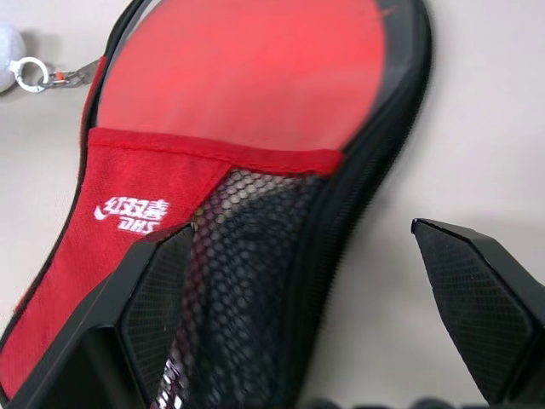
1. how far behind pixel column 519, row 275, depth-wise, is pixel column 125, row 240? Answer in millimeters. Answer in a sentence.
The extra depth of pixel column 125, row 240 over pixel column 519, row 275 is 74 millimeters.
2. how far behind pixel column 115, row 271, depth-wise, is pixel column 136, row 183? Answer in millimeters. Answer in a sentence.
The extra depth of pixel column 136, row 183 over pixel column 115, row 271 is 83 millimeters.
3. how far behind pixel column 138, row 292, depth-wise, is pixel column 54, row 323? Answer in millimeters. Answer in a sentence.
The extra depth of pixel column 54, row 323 over pixel column 138, row 292 is 76 millimeters.
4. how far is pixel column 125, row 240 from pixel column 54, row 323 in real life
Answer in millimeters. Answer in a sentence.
distance from pixel column 54, row 323 to pixel column 125, row 240 is roughly 46 millimeters
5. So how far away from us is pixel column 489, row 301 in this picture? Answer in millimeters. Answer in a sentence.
The camera's distance to pixel column 489, row 301 comes out to 69 millimeters.
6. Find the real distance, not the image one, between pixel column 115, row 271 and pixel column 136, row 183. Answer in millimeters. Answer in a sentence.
The Euclidean distance from pixel column 115, row 271 to pixel column 136, row 183 measures 91 millimeters.
